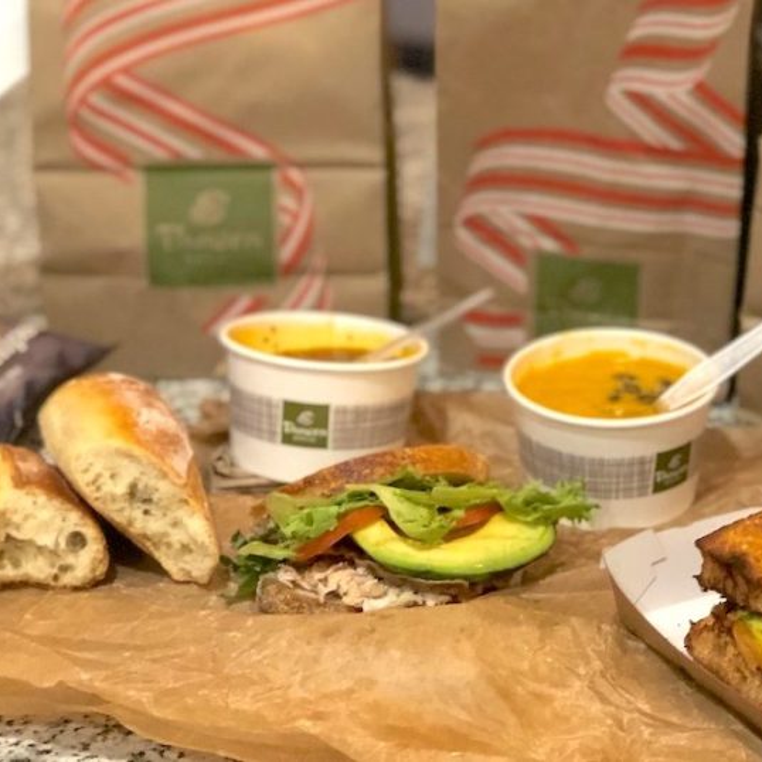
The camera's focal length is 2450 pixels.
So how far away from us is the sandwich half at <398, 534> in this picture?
I'd estimate 109.5 cm.

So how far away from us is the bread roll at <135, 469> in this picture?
I'd estimate 111.0 cm.

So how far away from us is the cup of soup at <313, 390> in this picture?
I'd estimate 120.4 cm.

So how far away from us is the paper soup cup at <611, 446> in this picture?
I'd estimate 116.5 cm.

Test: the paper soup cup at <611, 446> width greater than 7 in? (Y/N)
N

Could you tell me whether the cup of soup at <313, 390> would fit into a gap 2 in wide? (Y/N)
N

